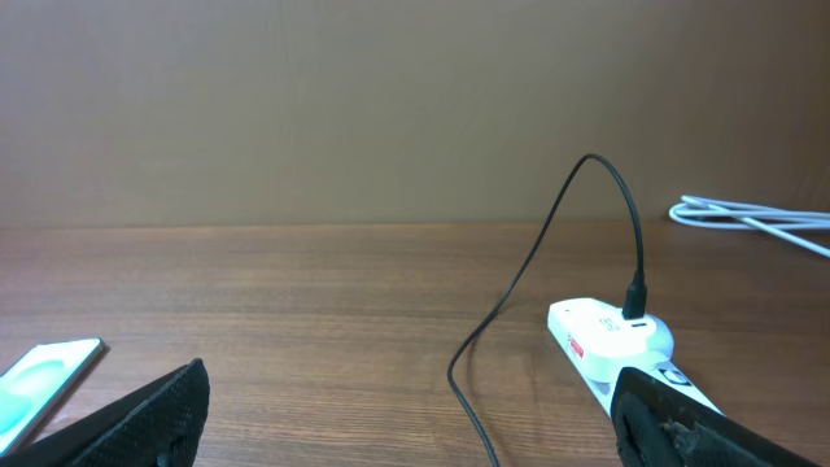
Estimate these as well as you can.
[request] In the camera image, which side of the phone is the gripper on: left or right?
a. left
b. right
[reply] b. right
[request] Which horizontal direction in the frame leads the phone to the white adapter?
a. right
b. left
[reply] a. right
